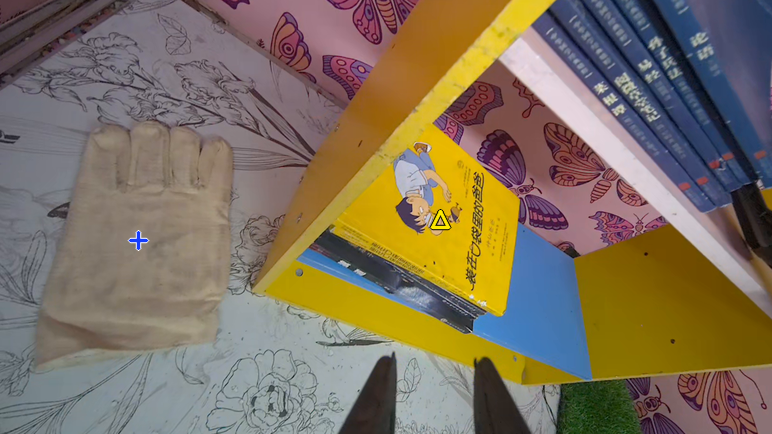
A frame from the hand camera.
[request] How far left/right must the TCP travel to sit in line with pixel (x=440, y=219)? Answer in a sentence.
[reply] Compared with the fingertips, pixel (x=440, y=219) sits off to the side by 0.4 in to the right.
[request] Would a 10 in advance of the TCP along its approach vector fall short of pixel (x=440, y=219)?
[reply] no
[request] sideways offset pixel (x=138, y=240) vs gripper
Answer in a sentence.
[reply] Centering the tool tip on pixel (x=138, y=240) calls for a sideways translation of 12.1 in to the left.
